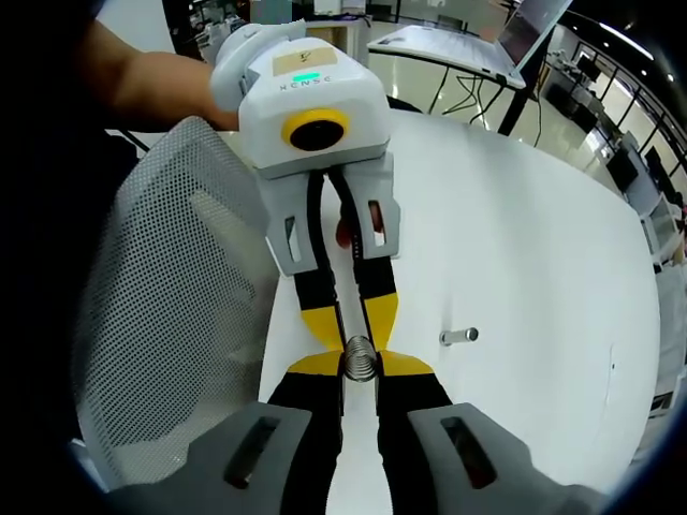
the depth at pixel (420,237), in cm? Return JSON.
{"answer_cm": 26.0}

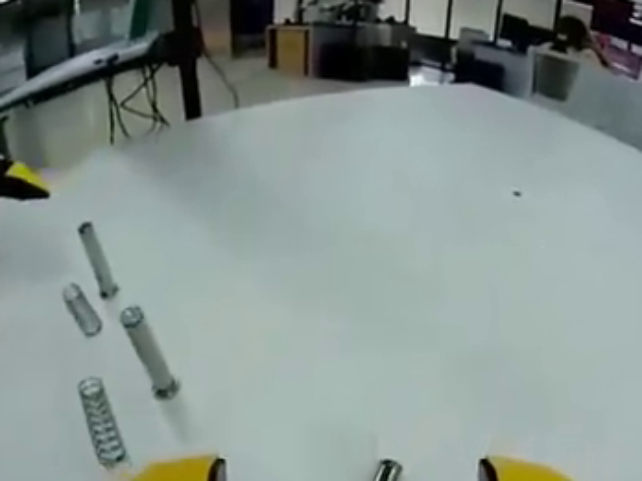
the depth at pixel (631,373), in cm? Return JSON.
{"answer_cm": 19.1}

